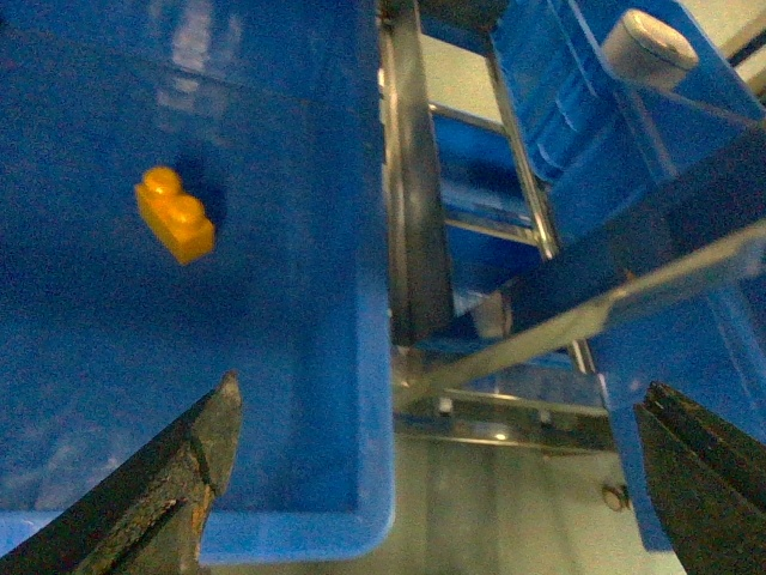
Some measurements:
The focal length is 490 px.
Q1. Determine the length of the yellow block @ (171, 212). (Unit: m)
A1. Roughly 0.074 meters.

